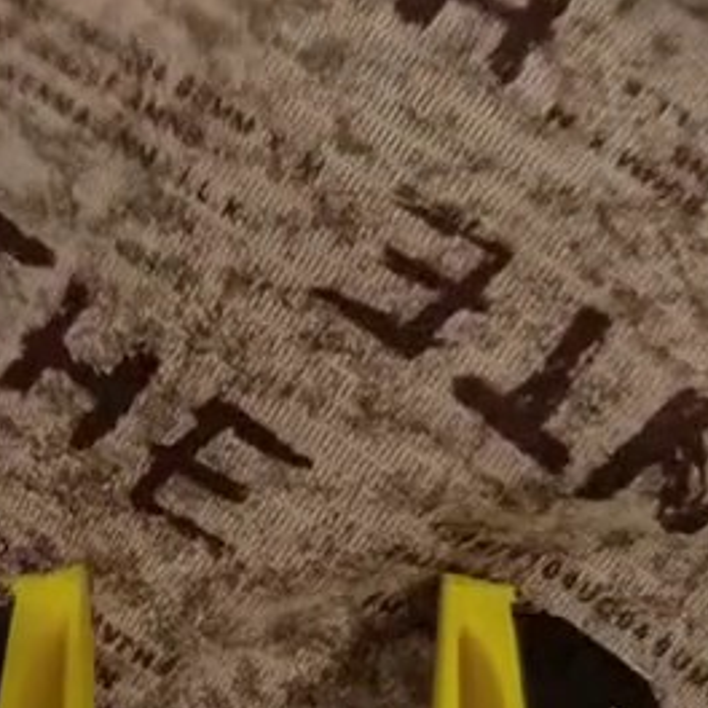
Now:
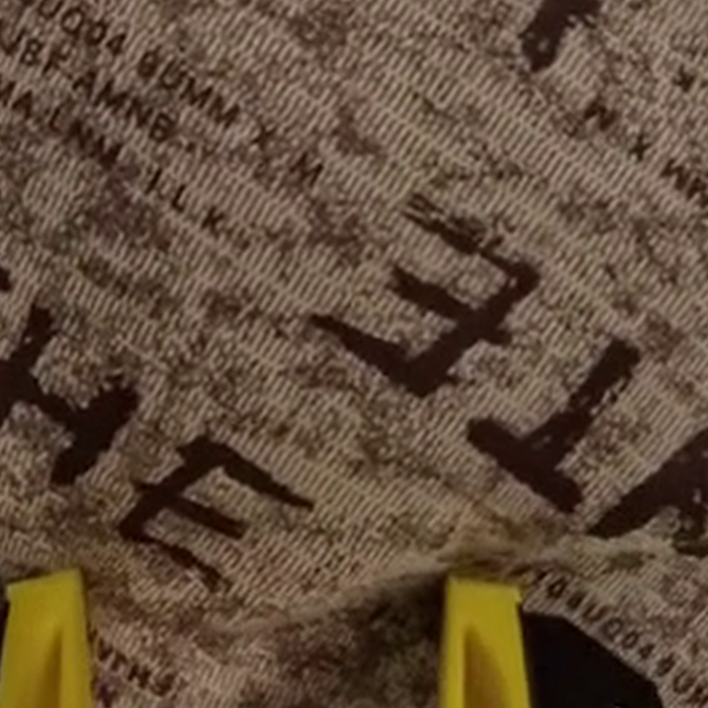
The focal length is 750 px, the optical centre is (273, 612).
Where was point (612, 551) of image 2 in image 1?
[602, 524]
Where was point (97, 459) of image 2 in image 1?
[116, 423]
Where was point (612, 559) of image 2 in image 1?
[603, 536]
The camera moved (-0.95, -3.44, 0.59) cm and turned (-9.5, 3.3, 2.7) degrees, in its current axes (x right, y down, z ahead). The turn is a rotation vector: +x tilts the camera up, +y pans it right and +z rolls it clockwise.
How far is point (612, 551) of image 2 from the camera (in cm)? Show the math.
In image 1: (602, 524)
Lens distortion: too large to triangulate
Depth ≈ 14.7 cm
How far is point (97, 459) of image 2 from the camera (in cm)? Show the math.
In image 1: (116, 423)
Lens distortion: small
With the camera's turn undone = (116, 423) rotated by (9.5, -3.3, -2.7) degrees = (47, 289)
Shift in y = 289 - 459 = -170 px
Pixels from centre = 289 - 612 = -323 px
Depth = (focal length × move down - pixels from centre × move ahead) / shift = (750 × (-3.44) - (-323) × 0.59) / (-170) = (-2580 - (-190.57)) / (-170) = -2389.43 / (-170) = 14.1 cm
